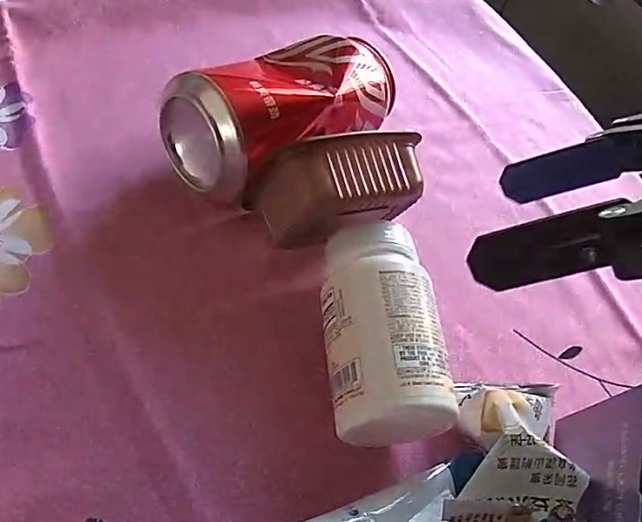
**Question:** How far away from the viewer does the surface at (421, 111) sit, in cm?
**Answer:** 34.6 cm

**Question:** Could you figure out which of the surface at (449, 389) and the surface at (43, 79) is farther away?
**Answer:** the surface at (43, 79)

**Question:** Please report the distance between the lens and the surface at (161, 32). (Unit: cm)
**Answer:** 32.6 cm

